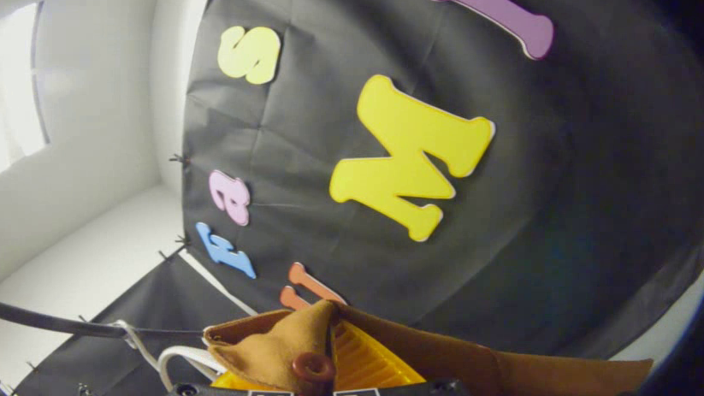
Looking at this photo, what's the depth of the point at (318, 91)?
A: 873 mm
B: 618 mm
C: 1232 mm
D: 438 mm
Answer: B
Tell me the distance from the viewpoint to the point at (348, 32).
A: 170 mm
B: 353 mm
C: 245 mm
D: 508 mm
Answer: D
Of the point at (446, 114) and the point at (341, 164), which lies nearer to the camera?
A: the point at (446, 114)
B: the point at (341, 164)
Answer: A
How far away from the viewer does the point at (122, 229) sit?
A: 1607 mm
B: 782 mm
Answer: A
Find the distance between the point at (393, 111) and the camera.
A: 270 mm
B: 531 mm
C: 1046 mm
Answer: B
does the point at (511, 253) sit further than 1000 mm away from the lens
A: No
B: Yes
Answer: A
